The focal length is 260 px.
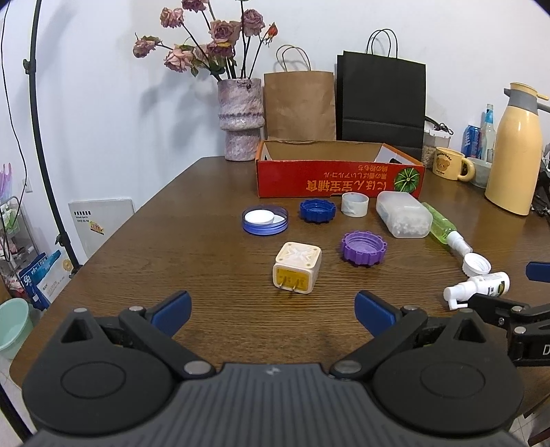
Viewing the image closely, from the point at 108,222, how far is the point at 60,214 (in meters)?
0.388

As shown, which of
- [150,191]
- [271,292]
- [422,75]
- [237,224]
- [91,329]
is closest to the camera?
[91,329]

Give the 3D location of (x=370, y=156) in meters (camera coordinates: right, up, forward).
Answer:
(0.270, 0.204, 0.660)

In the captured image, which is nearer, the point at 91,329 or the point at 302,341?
the point at 91,329

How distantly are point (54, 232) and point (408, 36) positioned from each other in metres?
1.903

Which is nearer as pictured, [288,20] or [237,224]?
[237,224]

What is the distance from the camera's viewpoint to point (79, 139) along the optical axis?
2.724 feet

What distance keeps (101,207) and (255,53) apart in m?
0.911

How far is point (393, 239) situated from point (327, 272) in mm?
129

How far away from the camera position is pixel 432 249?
312mm

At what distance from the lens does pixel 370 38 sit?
2.001 ft

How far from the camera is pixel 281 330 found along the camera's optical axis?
0.214 metres

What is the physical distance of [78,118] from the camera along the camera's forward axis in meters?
0.783

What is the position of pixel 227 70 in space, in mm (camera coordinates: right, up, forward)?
(-126, 436, 599)

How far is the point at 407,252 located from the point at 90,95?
1.171 m

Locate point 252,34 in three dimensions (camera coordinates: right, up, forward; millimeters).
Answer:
(-53, 488, 505)

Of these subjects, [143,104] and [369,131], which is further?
[143,104]

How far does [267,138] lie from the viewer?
0.770 m

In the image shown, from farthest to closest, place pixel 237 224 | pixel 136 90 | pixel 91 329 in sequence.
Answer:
pixel 136 90 → pixel 237 224 → pixel 91 329

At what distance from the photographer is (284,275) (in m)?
0.251

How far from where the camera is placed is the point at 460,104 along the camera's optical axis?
672mm

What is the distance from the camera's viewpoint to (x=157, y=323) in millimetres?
99

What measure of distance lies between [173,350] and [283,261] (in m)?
0.188
